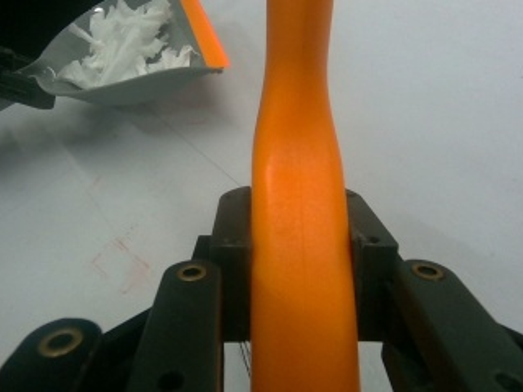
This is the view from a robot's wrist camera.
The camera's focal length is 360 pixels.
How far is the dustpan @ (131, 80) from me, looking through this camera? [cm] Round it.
roughly 26cm
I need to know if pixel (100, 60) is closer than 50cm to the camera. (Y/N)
Y
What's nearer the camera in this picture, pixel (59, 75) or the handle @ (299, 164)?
the handle @ (299, 164)
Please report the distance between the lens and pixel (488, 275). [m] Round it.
roughly 0.19m
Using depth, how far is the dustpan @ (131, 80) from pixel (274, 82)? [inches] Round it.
roughly 8in
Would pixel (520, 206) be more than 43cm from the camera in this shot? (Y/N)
N
